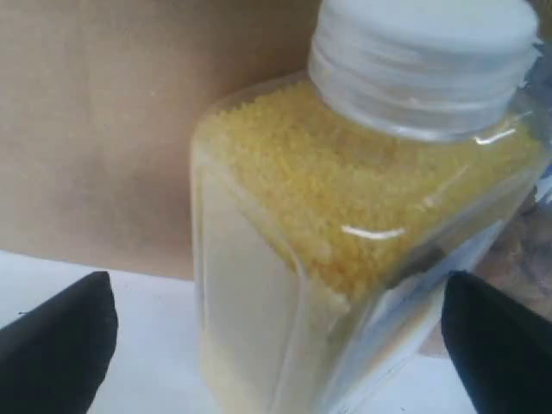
Q1. Camera distance of the point at [114, 59] in centimetres? Leave out the unit.
A1. 12.3

Q2. What's the distance from my viewpoint to the point at [34, 268] in centimetres? Leave out the unit.
A2. 21.5

Q3. Work out which of the point at [175, 104] and the point at [524, 333] is closer to the camera.
A3. point at [524, 333]

Q4. I need the actual distance from the point at [34, 268] to the point at [114, 59], not the on-screen one. In centimetres, please. Leave out the unit.
A4. 14.2

Q5. Give me the difference in range between the point at [135, 281] and the point at [97, 23], the first being farther. In centimetres, please. Leave out the unit.
A5. 9.9

